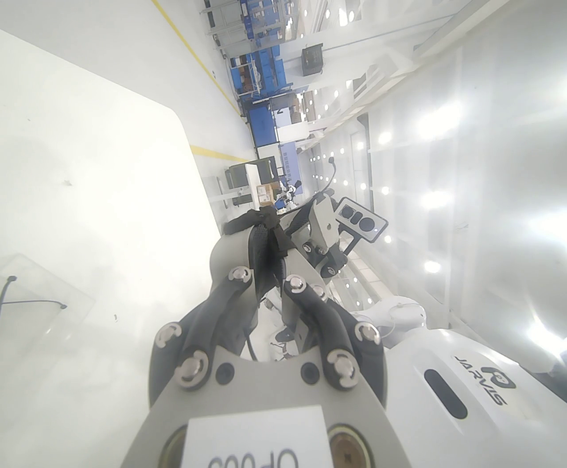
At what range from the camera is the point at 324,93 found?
5.91 metres

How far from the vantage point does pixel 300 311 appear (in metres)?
0.08

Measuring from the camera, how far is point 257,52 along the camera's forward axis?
444.1cm

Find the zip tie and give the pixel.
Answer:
(332, 160)

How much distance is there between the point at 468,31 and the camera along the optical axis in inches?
130.51

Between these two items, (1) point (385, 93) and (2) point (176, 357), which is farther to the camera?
(1) point (385, 93)

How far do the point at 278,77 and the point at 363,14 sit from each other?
6.628 feet

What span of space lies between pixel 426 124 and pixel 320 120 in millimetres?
2883

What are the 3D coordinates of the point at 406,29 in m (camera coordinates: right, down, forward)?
(2.670, -4.045, 3.947)

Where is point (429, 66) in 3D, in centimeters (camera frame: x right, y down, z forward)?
(310.0, -327.0, 389.9)

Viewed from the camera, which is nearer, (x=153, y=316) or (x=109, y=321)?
(x=109, y=321)

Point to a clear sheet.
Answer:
(57, 288)

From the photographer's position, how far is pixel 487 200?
3.38 m

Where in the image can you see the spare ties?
(31,303)

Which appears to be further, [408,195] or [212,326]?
[408,195]

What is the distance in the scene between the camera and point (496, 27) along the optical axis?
2945 millimetres

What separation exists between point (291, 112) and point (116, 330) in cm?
672.2

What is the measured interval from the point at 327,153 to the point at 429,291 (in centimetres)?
477.9

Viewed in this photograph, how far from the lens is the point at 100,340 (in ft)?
0.91

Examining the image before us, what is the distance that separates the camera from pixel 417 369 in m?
0.35
